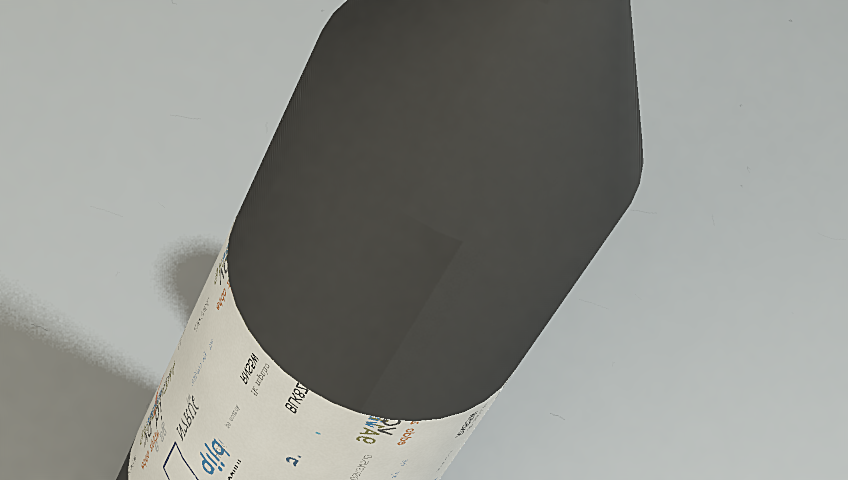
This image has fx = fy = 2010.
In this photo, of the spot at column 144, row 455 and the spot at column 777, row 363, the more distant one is the spot at column 777, row 363.
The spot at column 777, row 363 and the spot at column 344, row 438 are 0.32 metres apart.
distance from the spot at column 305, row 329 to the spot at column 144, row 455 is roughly 0.12 metres
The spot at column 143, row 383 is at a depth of 0.70 metres.
